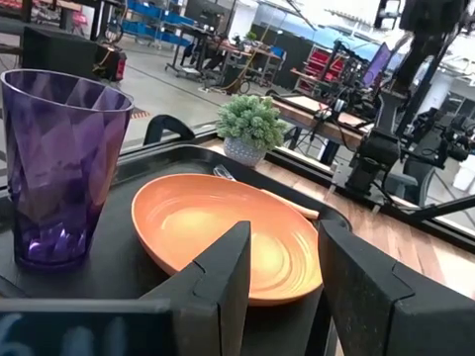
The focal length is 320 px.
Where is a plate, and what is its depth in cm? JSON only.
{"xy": [188, 206], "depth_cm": 44.9}
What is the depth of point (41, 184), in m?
0.237
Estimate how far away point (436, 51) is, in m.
0.624
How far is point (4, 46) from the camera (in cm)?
347.6
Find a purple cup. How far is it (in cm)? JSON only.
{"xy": [66, 113], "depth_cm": 21.4}
